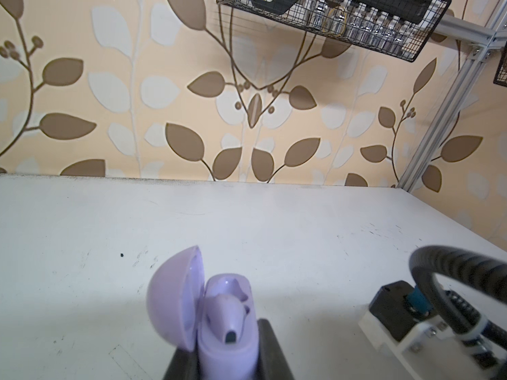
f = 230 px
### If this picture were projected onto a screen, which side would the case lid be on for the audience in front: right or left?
Left.

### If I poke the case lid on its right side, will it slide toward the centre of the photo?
No.

